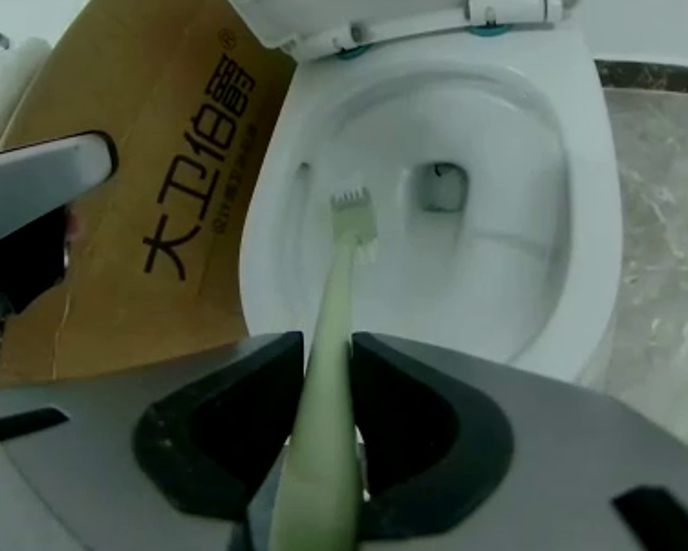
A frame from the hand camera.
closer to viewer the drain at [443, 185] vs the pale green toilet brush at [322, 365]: The pale green toilet brush.
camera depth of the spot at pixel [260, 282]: 0.301 m.
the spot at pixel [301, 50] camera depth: 0.268 m.
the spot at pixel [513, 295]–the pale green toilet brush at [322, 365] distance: 0.250 m.
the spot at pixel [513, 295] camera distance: 0.281 m.
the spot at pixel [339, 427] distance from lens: 0.102 m.
